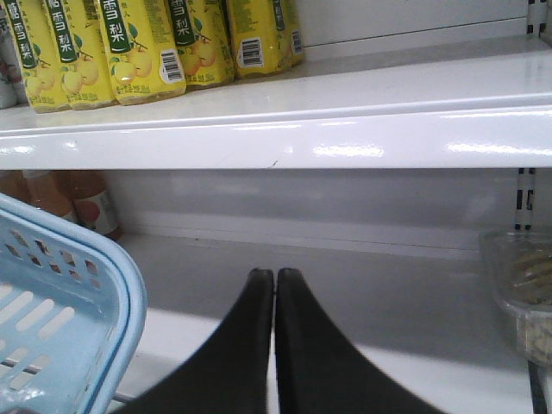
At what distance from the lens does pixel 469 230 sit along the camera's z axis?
1.947 ft

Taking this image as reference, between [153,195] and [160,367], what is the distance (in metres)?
0.387

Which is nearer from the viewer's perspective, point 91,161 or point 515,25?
point 91,161

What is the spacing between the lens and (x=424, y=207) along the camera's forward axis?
23.90 inches

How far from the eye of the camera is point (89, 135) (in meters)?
0.340

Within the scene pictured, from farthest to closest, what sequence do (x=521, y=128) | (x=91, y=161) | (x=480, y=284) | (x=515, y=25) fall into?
1. (x=480, y=284)
2. (x=515, y=25)
3. (x=91, y=161)
4. (x=521, y=128)

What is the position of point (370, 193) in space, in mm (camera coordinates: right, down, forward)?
(142, -2, 634)

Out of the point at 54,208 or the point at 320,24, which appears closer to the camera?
the point at 320,24

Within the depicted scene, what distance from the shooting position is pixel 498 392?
40.0 cm

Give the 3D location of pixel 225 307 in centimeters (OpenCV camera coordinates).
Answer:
(-7.0, 16.0, 60.7)

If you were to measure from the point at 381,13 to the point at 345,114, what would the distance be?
1.149 feet

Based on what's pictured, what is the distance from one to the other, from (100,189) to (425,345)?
2.109 feet

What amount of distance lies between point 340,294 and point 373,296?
0.046 metres

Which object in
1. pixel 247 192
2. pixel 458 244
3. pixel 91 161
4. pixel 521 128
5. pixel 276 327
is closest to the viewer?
pixel 276 327

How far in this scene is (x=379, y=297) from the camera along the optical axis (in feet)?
1.870

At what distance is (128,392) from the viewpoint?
1.599 ft

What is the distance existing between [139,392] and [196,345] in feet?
0.277

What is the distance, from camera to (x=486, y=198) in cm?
56.8

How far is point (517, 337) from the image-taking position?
1.367 feet

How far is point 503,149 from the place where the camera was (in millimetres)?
218

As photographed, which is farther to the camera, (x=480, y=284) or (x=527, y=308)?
(x=480, y=284)

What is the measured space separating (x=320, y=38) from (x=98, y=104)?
0.303 meters

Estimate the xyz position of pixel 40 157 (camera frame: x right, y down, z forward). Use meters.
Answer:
(-0.201, -0.033, 0.370)
